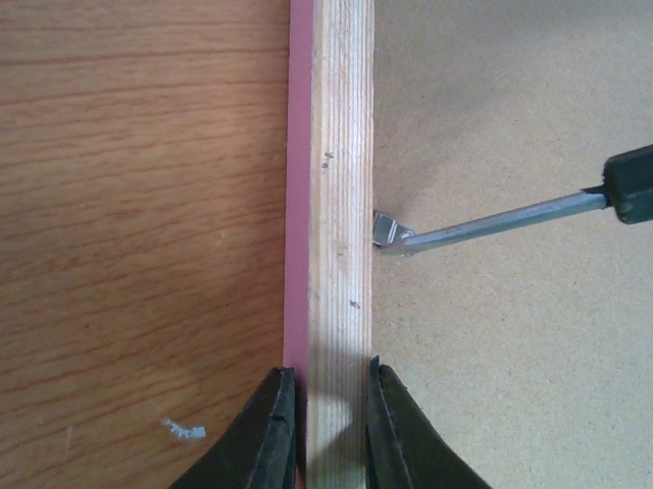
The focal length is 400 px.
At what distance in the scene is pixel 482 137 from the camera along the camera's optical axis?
124mm

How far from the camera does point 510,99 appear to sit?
12.9 centimetres

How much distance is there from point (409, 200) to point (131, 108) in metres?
0.075

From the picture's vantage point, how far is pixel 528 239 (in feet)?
0.426

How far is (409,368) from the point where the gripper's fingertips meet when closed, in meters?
0.029

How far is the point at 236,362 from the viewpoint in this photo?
0.099m

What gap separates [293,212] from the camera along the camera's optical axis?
3.80 inches

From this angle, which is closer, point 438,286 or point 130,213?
point 130,213

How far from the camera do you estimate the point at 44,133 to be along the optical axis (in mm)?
85

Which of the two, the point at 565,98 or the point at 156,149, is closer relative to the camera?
the point at 156,149

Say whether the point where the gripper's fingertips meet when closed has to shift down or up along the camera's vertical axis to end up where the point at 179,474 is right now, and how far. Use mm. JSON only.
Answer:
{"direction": "down", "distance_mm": 19}

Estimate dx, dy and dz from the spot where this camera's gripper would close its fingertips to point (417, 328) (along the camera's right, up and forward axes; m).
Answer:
(0.026, 0.011, 0.018)

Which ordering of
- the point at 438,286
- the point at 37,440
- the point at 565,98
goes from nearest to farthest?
the point at 37,440 → the point at 438,286 → the point at 565,98

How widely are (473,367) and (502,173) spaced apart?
0.061 metres

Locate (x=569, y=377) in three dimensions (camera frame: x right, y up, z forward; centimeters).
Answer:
(8.4, -4.5, 13.4)

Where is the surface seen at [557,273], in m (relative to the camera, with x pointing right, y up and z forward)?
(0.079, -0.009, 0.134)

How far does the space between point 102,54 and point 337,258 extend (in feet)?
0.232

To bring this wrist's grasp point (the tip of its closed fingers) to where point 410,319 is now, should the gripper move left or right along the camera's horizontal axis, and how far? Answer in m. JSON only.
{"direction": "right", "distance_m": 0.023}

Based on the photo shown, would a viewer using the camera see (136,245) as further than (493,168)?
No

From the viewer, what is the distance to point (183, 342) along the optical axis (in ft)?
0.310

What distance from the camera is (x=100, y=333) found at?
8.8 centimetres

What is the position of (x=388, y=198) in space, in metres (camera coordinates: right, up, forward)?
(0.018, 0.013, 0.111)

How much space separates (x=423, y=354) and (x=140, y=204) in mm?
85

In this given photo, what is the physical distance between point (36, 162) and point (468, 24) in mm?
125

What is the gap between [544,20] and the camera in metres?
0.136

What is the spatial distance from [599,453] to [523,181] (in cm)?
9.9

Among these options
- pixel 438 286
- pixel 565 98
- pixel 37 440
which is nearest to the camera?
pixel 37 440
